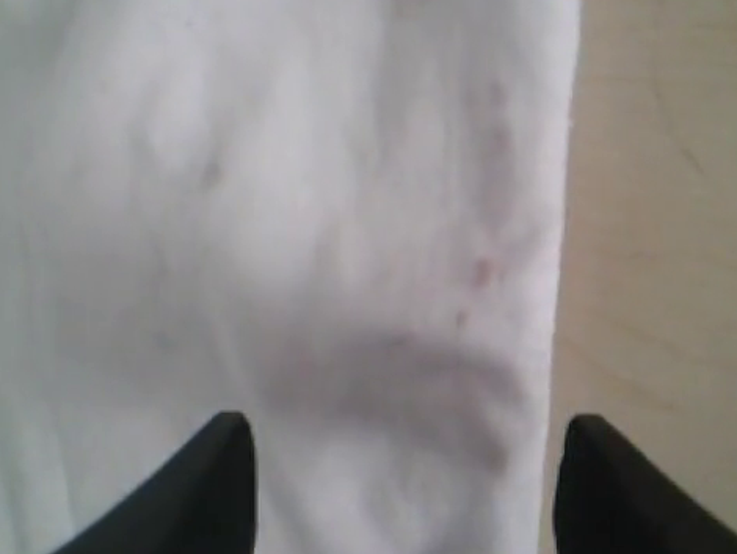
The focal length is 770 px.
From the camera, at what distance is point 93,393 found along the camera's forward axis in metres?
0.211

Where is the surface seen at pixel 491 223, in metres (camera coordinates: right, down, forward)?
(0.024, -0.010, 0.146)

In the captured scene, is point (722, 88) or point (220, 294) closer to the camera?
point (722, 88)

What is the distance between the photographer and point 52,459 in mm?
227

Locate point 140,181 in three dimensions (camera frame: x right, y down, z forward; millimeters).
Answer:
(-53, -22, 184)

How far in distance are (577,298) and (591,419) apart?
0.033 metres

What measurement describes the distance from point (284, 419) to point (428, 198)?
0.217ft

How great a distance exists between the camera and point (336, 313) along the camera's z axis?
16.8 cm

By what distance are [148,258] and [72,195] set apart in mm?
26

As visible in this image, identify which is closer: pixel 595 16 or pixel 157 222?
pixel 595 16

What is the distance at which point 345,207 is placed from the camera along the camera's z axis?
0.527 ft

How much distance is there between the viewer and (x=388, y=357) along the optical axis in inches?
6.51

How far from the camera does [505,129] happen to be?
0.141 meters

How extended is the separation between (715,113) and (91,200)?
14.2 cm

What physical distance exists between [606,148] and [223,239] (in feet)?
0.288

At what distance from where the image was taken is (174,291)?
18.8 cm

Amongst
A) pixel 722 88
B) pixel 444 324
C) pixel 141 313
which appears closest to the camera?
pixel 722 88

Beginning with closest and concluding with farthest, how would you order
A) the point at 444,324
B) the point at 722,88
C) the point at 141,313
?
the point at 722,88 → the point at 444,324 → the point at 141,313

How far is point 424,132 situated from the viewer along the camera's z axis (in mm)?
148

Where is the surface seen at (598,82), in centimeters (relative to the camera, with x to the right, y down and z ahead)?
(4.0, -3.3, 13.1)

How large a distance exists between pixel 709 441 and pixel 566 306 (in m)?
0.035

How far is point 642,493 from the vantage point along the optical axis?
0.302 ft
